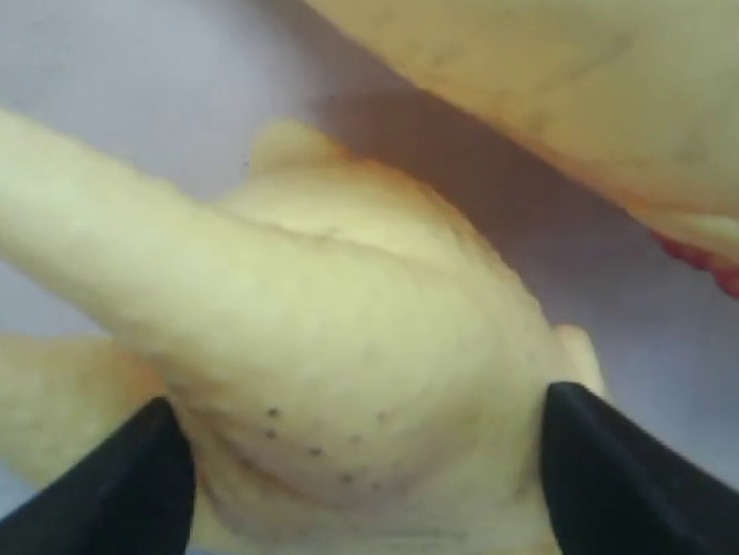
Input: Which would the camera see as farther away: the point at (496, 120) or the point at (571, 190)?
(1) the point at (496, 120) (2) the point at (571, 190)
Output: 2
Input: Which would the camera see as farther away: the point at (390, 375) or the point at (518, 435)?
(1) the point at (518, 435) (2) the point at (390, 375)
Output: 1
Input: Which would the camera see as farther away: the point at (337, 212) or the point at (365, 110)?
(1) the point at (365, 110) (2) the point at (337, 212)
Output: 1
